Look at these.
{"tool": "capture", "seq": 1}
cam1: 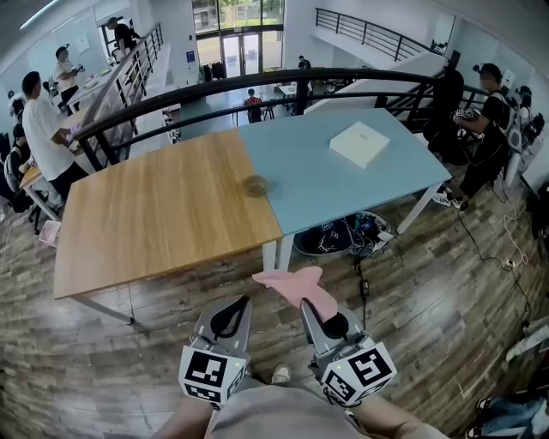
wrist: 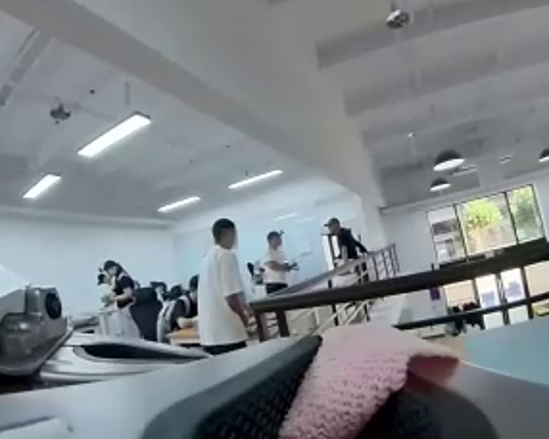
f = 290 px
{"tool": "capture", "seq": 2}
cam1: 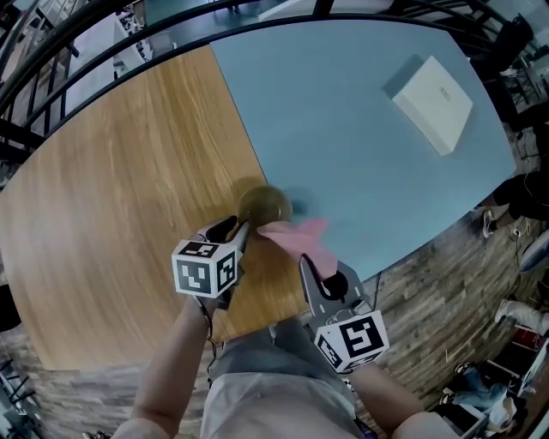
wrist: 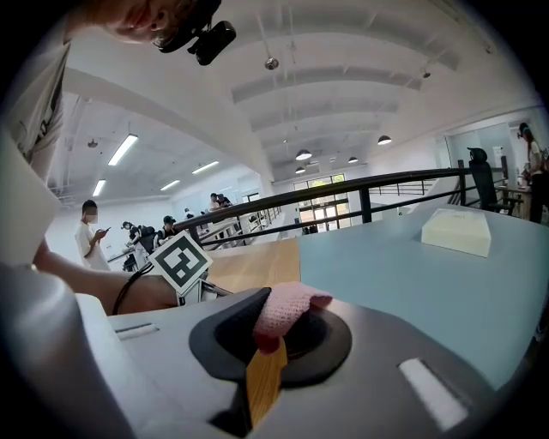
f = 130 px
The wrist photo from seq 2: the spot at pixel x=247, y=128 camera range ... 364 centimetres
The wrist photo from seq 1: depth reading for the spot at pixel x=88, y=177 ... 626 centimetres
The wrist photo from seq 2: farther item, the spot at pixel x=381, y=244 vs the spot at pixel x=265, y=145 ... the spot at pixel x=265, y=145
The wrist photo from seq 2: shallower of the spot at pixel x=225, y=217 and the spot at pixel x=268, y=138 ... the spot at pixel x=225, y=217
